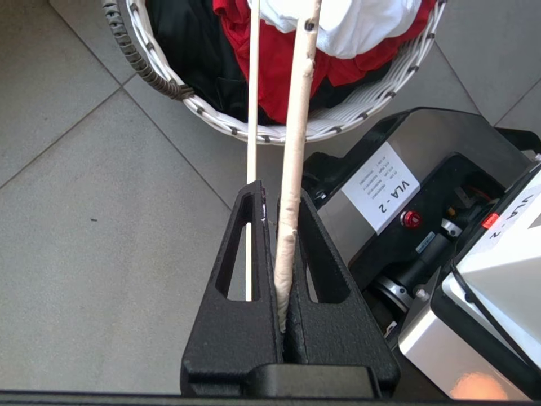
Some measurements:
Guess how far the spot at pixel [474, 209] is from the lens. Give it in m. 0.605 meters
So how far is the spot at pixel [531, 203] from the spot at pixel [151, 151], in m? 0.571 meters
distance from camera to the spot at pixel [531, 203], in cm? 37.8 centimeters
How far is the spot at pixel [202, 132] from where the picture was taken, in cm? 70.6 centimeters
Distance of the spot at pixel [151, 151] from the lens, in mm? 678 millimeters
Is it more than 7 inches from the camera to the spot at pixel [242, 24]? yep
